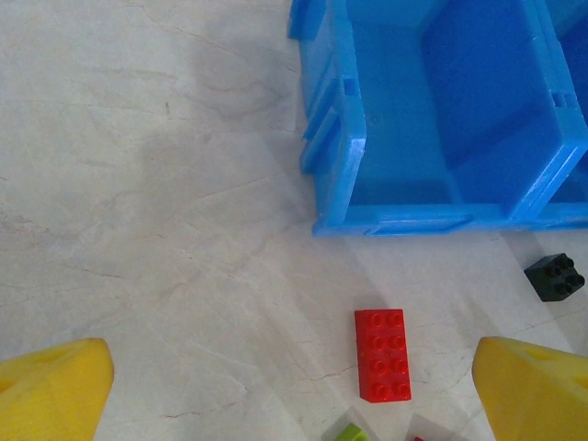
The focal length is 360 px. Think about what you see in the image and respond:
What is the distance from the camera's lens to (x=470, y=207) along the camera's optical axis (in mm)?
262

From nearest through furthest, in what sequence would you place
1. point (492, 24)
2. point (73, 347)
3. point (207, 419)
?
point (73, 347) → point (207, 419) → point (492, 24)

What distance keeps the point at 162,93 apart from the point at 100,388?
10.34 inches

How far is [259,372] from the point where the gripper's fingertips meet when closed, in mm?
179

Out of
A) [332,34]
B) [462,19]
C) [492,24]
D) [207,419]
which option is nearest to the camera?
[332,34]

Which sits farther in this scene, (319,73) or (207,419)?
(319,73)

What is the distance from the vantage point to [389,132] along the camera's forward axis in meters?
0.33

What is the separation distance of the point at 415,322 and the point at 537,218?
0.12 m

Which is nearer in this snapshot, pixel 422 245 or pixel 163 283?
pixel 163 283

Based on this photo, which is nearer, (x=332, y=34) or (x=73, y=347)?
(x=73, y=347)

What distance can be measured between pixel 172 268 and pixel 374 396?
0.17m

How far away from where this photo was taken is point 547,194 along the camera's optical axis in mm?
250

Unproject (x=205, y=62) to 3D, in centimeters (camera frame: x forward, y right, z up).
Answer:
(31.4, -7.3, 14.0)

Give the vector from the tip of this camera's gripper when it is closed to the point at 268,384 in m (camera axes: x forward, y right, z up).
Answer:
(0.162, -0.015, -0.080)

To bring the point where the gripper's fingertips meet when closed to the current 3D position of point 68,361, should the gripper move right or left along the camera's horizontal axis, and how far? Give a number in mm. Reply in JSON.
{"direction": "left", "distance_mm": 48}

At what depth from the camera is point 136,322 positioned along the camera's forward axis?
9.78 inches

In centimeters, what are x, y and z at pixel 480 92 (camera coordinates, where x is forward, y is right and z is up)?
(28.8, 15.5, 10.4)

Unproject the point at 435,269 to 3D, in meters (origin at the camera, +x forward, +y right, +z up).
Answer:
(0.305, 0.125, -0.041)

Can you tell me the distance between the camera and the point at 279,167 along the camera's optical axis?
0.988 feet

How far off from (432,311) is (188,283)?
195mm

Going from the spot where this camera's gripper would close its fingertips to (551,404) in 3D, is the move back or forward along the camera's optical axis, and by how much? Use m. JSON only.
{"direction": "back", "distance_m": 0.026}

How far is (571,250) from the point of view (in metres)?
0.34

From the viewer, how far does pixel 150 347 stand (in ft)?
0.81

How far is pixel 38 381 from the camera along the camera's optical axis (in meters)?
0.07

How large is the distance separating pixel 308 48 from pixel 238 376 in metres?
0.27

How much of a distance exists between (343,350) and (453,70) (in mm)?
260

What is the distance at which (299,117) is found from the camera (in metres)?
0.32
